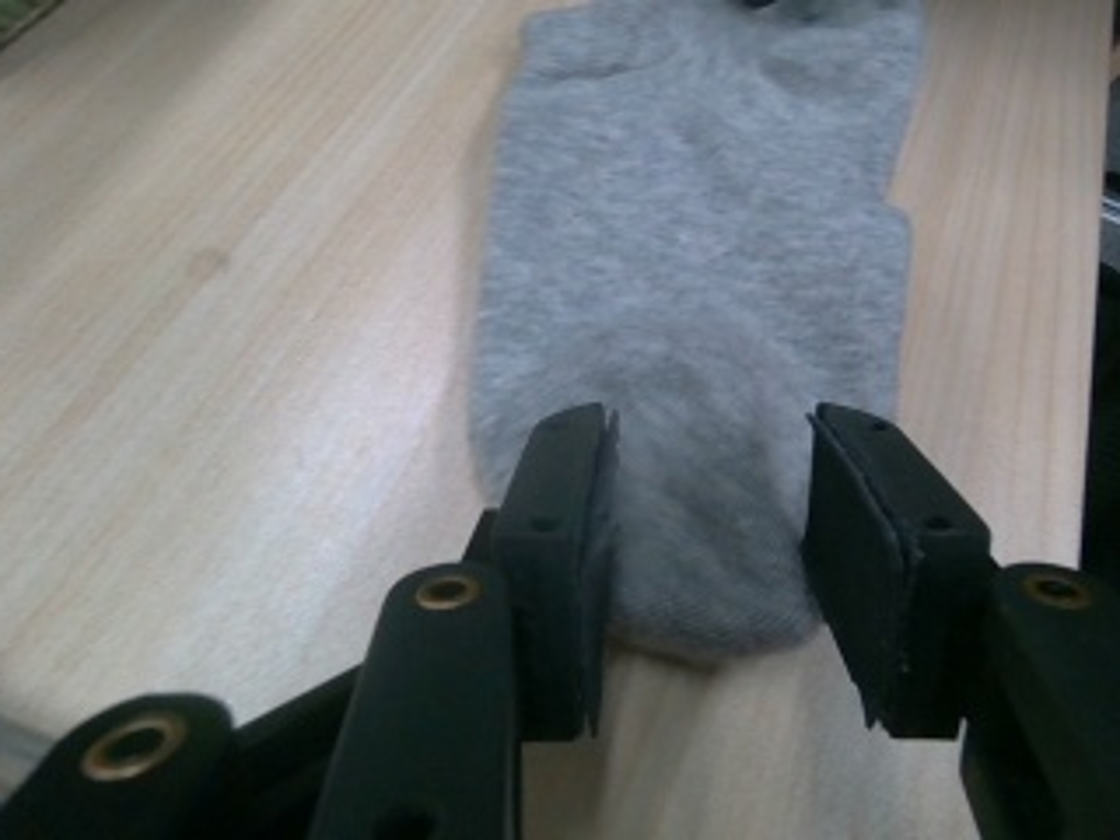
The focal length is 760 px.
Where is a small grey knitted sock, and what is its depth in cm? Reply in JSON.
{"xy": [701, 239], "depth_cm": 12.6}
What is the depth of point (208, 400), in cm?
10.9
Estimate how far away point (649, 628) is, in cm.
9.3
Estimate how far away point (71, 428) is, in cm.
10.4
